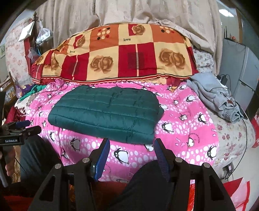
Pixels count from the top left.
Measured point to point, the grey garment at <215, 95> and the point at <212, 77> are 257 mm apart.
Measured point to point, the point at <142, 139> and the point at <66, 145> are 325 mm apart.
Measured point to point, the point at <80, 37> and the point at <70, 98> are 733 mm apart.
